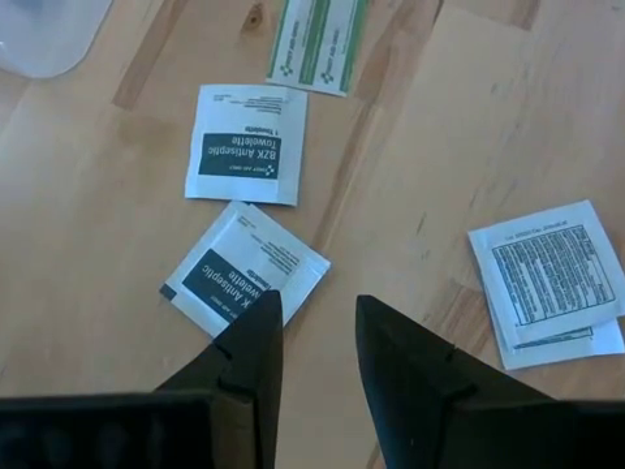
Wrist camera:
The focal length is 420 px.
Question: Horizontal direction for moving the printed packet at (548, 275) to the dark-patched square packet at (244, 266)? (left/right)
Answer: Left.

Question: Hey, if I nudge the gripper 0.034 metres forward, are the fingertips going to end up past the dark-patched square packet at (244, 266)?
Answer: No.

